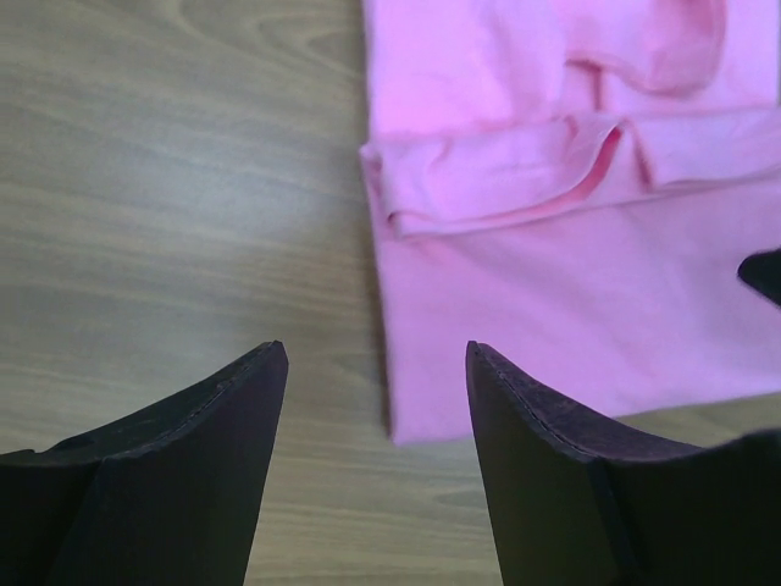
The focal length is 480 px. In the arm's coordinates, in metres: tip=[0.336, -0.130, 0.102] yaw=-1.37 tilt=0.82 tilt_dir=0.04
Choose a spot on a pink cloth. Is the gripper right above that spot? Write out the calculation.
Pink cloth: at (574, 158)
Spot straight below the gripper: (350, 318)
Error right in the picture ≈ 0.107 m
Error up in the picture ≈ 0.078 m
Picture right, in the arm's axes = (cos(yaw), sin(yaw)) = (cos(-1.37), sin(-1.37)) = (0.199, -0.980)
Picture up, in the arm's axes = (-sin(yaw), cos(yaw)) = (0.980, 0.199)
Move = error right * picture right + error up * picture up = 0.107 * (0.199, -0.980) + 0.078 * (0.980, 0.199) = (0.098, -0.089) m
Target = tip + move = (0.336, -0.130) + (0.098, -0.089) = (0.434, -0.219) m
Length of the move = sqrt(0.098^2 + (-0.089)^2) = 0.132 m
Lined up (within 0.02 m)? 0.132 >= 0.02, so no
